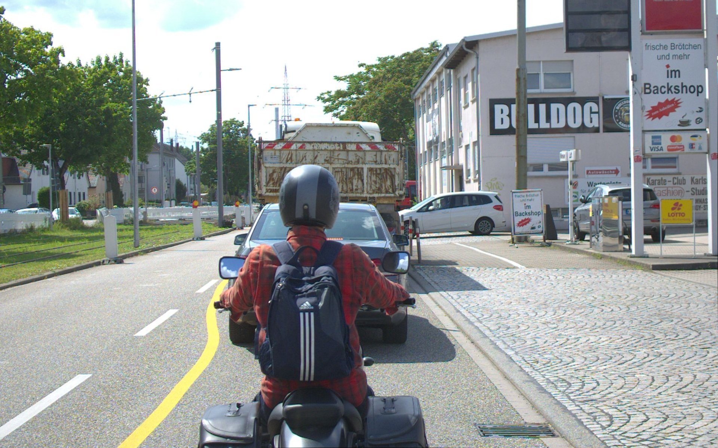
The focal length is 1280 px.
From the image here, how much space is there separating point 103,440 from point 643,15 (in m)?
19.6

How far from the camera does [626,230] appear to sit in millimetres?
28325

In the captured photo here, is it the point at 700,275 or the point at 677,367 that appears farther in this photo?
the point at 700,275

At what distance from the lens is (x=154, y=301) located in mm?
18428

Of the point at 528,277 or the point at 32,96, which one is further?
the point at 32,96

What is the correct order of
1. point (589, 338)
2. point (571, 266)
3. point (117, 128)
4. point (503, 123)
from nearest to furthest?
1. point (589, 338)
2. point (571, 266)
3. point (503, 123)
4. point (117, 128)

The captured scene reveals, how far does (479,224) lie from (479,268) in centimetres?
2113

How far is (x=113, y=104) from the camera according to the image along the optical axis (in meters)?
75.5

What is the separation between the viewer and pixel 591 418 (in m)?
8.81

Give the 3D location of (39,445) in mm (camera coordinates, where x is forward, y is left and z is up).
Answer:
(7994, 1979, -1406)

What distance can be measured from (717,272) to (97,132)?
55.2 meters

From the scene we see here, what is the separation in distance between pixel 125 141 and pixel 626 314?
62.6 metres

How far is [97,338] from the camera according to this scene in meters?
14.1

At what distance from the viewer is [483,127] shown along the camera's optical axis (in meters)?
52.6

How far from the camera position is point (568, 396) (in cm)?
975

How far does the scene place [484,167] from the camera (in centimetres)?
5272

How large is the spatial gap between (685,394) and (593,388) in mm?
752

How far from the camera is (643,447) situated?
7718 mm

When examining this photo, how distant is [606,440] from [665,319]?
23.2ft

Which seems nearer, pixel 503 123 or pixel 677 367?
pixel 677 367

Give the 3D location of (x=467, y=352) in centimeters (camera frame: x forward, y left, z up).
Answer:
(1275, -110, -132)

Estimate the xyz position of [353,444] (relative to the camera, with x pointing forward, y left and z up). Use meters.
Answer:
(4.60, 0.01, -0.80)

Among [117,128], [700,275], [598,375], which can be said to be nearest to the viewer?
[598,375]
